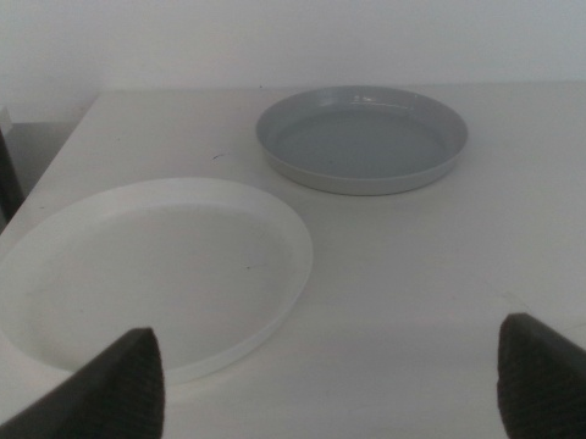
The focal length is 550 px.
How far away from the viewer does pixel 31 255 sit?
0.378m

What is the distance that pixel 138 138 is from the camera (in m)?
0.543

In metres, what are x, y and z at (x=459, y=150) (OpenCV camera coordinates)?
(0.145, -0.060, 0.477)

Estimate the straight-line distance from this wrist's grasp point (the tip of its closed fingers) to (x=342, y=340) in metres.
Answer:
0.203

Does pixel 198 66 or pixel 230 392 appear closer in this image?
pixel 230 392

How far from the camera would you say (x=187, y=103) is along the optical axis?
61.0 cm

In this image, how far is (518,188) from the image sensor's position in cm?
45.1

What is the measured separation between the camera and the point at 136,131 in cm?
55.6

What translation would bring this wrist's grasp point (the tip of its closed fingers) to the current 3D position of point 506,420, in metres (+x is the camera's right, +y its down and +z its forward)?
(0.035, 0.011, -0.006)

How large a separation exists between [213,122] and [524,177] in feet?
0.996

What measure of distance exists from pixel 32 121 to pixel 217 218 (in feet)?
1.164

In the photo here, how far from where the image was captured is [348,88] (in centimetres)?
58.9

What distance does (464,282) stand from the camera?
1.172 ft

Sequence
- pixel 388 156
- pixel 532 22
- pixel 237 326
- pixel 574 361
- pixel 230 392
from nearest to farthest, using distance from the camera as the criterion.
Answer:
pixel 574 361, pixel 230 392, pixel 237 326, pixel 388 156, pixel 532 22

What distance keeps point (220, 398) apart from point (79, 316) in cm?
10.9

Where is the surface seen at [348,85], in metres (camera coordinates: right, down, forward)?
(0.059, -0.143, 0.589)

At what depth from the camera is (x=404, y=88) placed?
62.2 cm

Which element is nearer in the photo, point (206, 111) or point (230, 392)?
point (230, 392)

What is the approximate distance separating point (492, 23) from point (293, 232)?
1.172 ft

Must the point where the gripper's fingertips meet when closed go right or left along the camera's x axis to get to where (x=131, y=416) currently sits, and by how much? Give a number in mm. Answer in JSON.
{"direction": "left", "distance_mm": 38}

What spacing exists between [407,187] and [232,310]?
18.8cm

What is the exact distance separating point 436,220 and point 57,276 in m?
0.269

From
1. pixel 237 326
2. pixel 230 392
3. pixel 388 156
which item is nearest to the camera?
pixel 230 392

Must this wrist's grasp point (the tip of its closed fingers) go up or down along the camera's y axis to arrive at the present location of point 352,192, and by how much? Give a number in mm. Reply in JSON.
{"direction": "up", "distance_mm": 54}

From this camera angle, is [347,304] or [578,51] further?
[578,51]

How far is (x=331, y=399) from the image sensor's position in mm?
285

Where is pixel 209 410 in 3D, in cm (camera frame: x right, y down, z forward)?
(-4.2, 9.7, 28.3)
